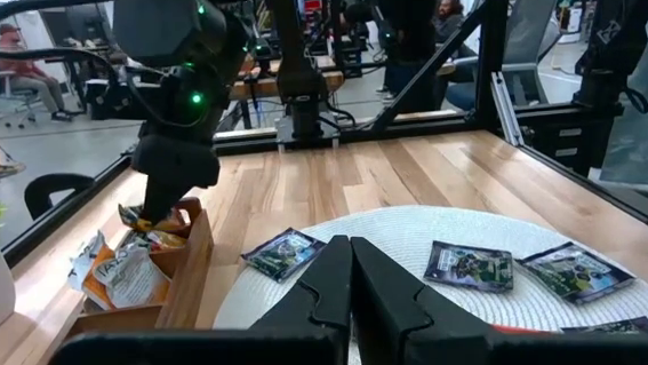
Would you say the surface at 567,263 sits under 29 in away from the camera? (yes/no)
yes
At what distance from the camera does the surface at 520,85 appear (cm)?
The camera is 174.8 cm from the surface at 520,85.
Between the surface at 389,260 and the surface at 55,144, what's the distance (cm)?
Somewhere around 405.1 cm.
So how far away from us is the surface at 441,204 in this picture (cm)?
I'd estimate 47.9 cm.
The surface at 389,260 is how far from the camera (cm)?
Somewhere near 8.6 cm.
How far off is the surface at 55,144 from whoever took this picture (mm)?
Maybe 3301 mm.
